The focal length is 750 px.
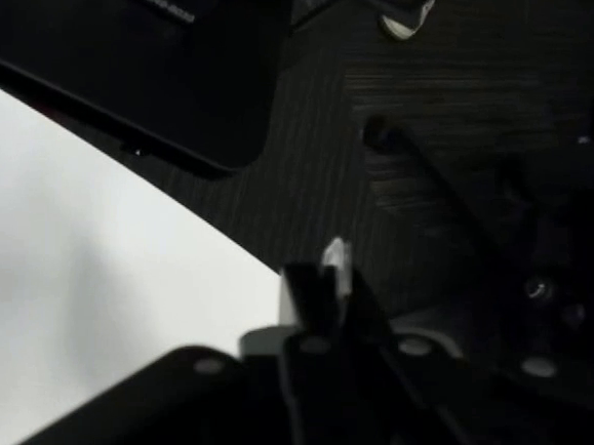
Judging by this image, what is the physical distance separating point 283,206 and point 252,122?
908mm

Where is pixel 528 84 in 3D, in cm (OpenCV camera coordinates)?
(48.1, -29.2, 169.3)

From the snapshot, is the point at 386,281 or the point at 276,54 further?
the point at 386,281

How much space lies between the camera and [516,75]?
5.474 feet

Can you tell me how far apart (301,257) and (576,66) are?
96.5 cm

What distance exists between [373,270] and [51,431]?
47.48 inches

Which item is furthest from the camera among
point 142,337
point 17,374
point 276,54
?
point 276,54

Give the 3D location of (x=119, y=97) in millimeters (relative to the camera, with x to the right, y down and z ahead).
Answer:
(-65, -46, 270)

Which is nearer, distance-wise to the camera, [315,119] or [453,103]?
[315,119]

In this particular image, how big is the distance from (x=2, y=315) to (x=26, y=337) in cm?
1.1

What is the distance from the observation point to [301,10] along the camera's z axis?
1.106ft

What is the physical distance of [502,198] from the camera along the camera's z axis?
154.3cm

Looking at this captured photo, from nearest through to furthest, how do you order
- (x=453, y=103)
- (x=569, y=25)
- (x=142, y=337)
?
(x=142, y=337) → (x=453, y=103) → (x=569, y=25)

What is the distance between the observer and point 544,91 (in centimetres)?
172.1

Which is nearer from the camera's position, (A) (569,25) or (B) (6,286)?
(B) (6,286)

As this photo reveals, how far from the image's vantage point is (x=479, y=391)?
0.118 m

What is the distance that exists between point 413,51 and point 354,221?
0.396 meters

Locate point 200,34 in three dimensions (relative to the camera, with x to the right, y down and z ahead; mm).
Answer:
(-39, -75, 300)

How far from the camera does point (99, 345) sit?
0.247 m

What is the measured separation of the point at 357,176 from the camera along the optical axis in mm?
1320

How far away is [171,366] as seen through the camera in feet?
0.388

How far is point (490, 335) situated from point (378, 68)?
52.2 centimetres

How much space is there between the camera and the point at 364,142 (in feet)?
4.429
